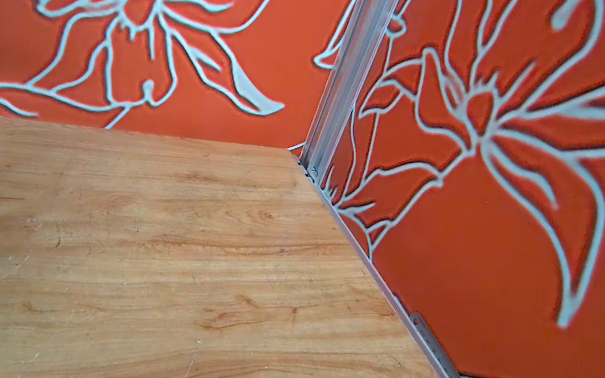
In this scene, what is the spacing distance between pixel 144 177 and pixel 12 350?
0.220 metres

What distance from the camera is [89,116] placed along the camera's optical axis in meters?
0.450

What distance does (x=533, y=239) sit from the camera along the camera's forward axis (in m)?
0.341

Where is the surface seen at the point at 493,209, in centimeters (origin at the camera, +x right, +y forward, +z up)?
(16.4, 37.1, -2.1)

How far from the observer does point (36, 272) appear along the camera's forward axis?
0.244 meters

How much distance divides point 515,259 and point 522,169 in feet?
0.228

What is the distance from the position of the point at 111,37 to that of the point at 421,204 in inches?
15.32

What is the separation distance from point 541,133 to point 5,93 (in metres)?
0.537

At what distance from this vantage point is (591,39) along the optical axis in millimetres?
325

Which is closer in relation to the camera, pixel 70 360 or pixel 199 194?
pixel 70 360

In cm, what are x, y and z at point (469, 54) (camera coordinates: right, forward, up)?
(15.1, 41.0, 11.4)

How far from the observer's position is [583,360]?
0.300 m

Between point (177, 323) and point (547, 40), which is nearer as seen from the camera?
point (177, 323)

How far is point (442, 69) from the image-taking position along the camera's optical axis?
43.8cm

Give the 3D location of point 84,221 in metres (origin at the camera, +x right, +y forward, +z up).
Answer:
(-0.193, 0.303, -0.026)

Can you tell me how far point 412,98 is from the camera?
1.537 feet

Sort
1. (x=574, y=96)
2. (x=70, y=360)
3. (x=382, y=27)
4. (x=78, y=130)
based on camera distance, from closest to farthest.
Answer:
1. (x=70, y=360)
2. (x=574, y=96)
3. (x=78, y=130)
4. (x=382, y=27)

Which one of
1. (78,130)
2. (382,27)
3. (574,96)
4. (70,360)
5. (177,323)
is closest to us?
(70,360)

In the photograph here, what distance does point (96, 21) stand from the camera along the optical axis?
0.409 metres

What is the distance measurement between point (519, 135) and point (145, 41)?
1.279 ft

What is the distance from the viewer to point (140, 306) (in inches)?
10.08

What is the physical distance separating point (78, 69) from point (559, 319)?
51.9cm

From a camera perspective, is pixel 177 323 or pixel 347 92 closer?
pixel 177 323
